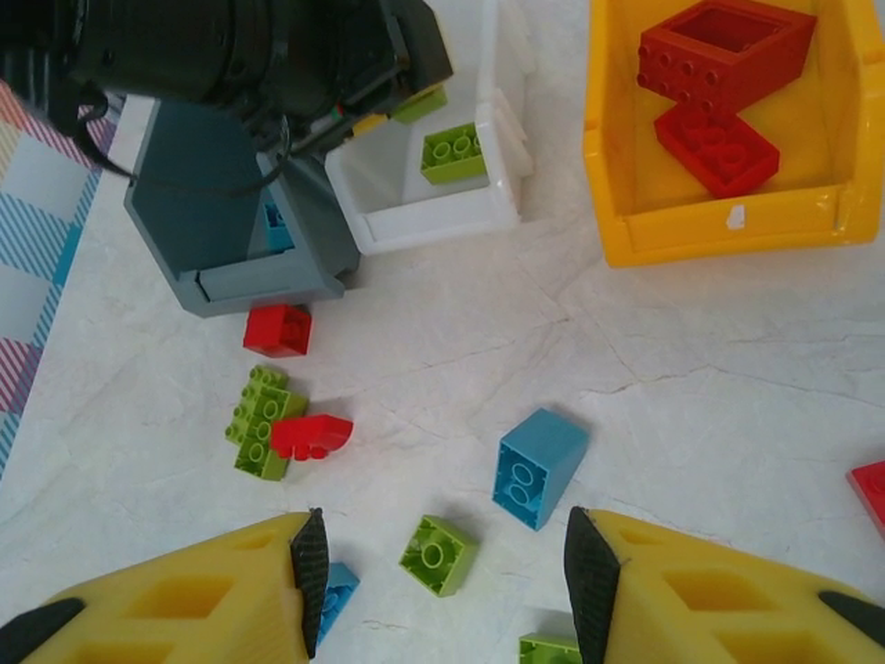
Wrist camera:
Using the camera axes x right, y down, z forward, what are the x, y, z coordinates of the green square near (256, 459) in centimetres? -12.9, 9.1, 38.9
